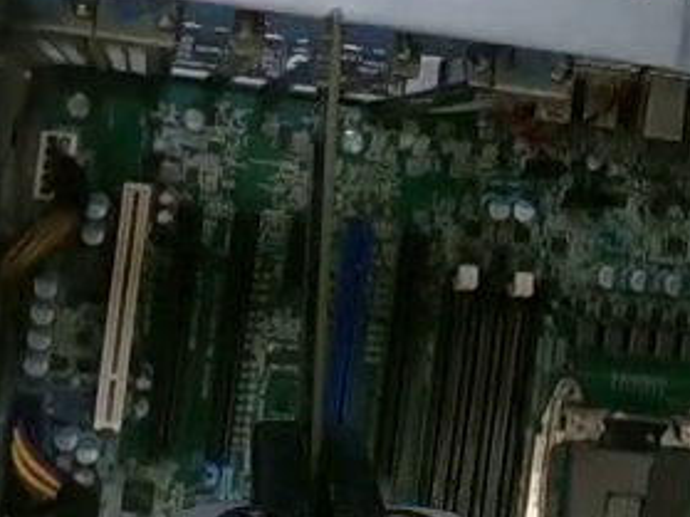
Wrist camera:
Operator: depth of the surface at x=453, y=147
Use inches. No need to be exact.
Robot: 14 inches.
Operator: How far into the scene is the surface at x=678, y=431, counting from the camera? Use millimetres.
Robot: 394 millimetres.
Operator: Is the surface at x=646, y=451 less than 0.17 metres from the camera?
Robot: No.
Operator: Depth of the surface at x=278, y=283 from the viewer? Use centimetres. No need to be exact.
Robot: 36 centimetres.
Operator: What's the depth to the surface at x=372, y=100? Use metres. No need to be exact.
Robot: 0.34 metres.
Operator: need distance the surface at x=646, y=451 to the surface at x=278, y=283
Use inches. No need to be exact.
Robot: 6 inches.
